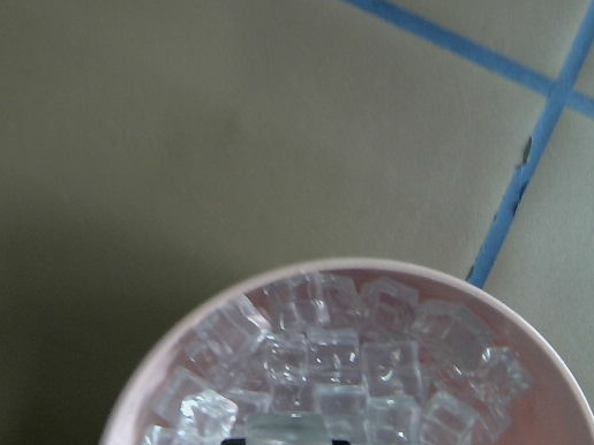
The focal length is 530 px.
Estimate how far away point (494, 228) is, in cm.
30.1
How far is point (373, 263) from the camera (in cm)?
19.8
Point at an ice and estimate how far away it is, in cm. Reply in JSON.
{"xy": [278, 438], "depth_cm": 14.2}
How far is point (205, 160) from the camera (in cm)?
29.6
